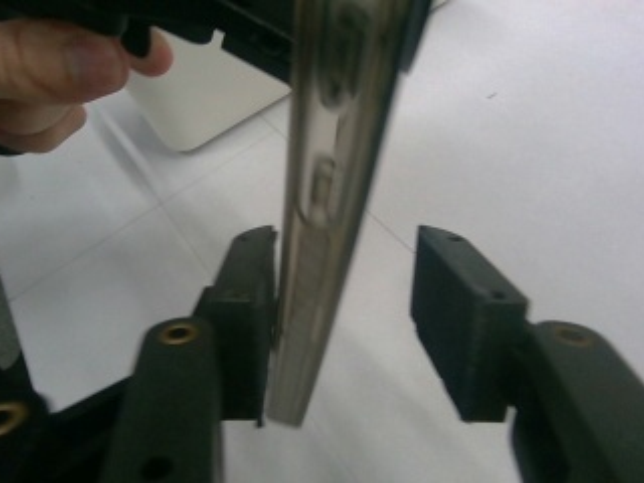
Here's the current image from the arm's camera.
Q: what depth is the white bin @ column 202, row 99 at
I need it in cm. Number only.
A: 27.3
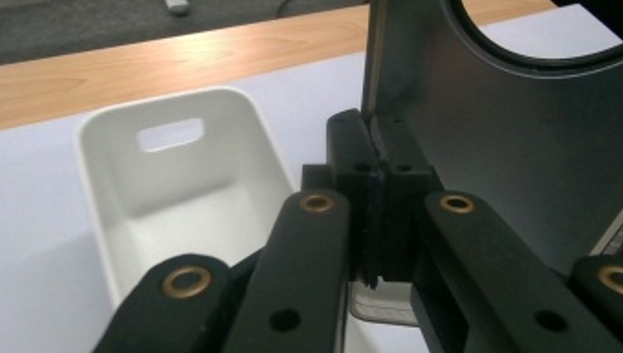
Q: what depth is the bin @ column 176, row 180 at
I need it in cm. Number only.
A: 28.2
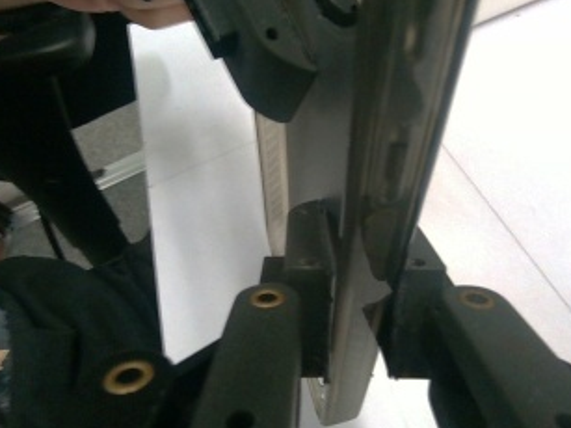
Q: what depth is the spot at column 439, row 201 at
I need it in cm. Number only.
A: 23.3
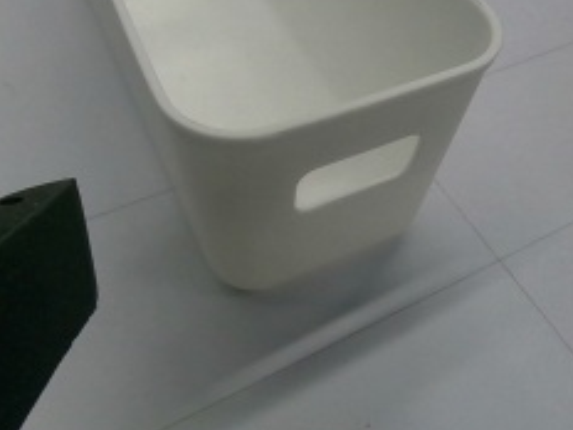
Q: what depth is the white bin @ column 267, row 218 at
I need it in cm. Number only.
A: 16.0
